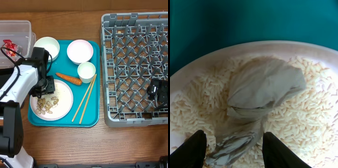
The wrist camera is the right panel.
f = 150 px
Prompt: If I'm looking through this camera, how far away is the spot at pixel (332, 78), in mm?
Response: 106 mm

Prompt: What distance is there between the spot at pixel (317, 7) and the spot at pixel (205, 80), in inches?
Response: 3 in

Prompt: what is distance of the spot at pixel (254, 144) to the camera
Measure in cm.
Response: 10 cm

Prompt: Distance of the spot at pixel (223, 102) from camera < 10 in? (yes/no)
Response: yes

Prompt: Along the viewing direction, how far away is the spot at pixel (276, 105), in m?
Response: 0.10 m

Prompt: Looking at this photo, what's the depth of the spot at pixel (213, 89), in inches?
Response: 4 in

